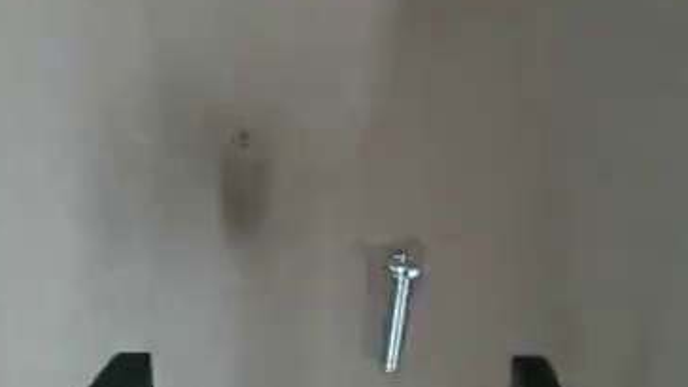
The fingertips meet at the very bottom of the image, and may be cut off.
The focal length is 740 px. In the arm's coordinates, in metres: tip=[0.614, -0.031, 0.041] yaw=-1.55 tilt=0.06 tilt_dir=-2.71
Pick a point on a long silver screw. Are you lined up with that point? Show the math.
Long silver screw: at (405, 269)
Going straight down, the gripper lands at: (341, 300)
Error right in the image ≈ 0.017 m
Error up in the image ≈ 0.010 m
Image right, in the arm's axes = (cos(yaw), sin(yaw)) = (cos(-1.55), sin(-1.55)) = (0.021, -1.000)
Image up, in the arm's axes = (-sin(yaw), cos(yaw)) = (1.000, 0.021)
Move = error right * image right + error up * image up = 0.017 * (0.021, -1.000) + 0.010 * (1.000, 0.021) = (0.010, -0.017) m
New position = tip + move = (0.614, -0.031) + (0.010, -0.017) = (0.624, -0.048) m
Length of the move = sqrt(0.010^2 + (-0.017)^2) = 0.01972 m
Lined up (within 0.02 m)? 0.01972 < 0.02, so yes
